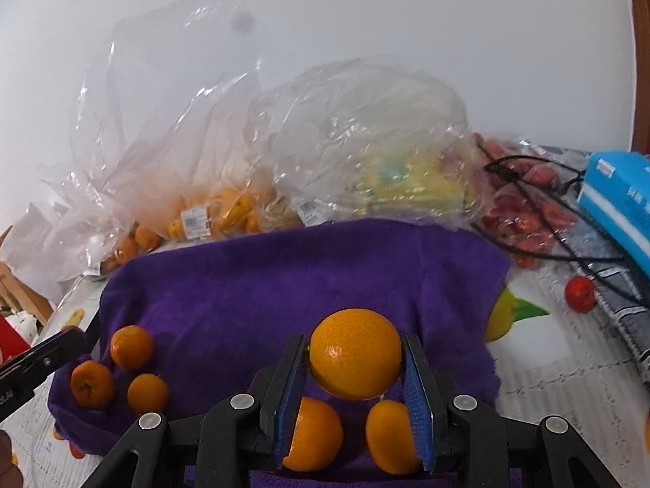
**To pick up the orange located at (354, 359), how wide is it across?
(A) 1.3 inches
(B) 0.6 inches**
A

**Work out which of the towel located at (219, 308) and the red fruit located at (579, 293) is closer to the camera.
(A) the red fruit
(B) the towel**
A

